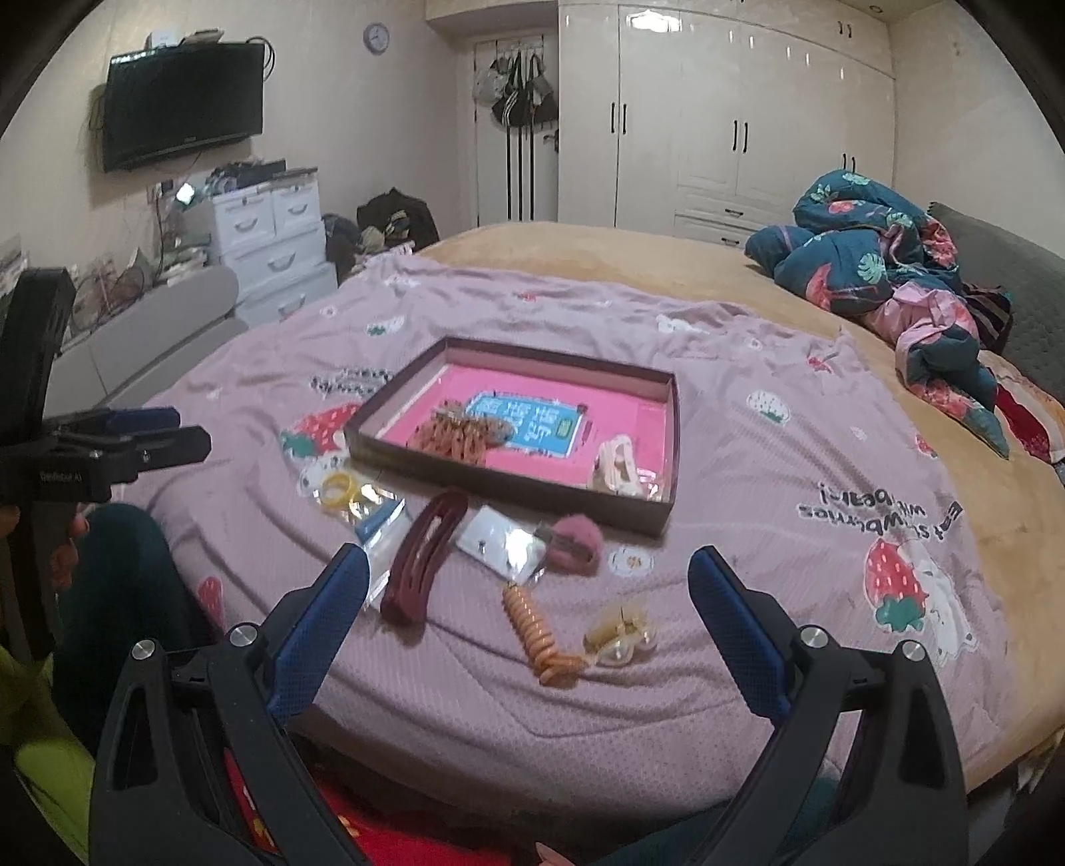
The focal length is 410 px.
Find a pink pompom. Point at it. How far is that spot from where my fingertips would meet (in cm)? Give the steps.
Where the fingertips would meet: pixel (531, 550), depth: about 12.9 cm
Pink pompom: pixel (571, 530), depth: about 28.3 cm
Ahead = object depth - fingertip depth = 28.3 - 12.9 = 15.4 cm
Right of the fingertips: about 2.9 cm
Down from the fingertips: about 2.9 cm
Straight-line distance = sqrt(ahead^2 + right^2 + down^2) = sqrt(15.4^2 + 2.9^2 + 2.9^2) = 15.9 cm
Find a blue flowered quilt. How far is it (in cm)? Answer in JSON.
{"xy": [849, 268], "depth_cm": 82.1}
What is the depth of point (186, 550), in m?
0.274
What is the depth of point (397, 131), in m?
2.089
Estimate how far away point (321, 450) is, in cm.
38.9
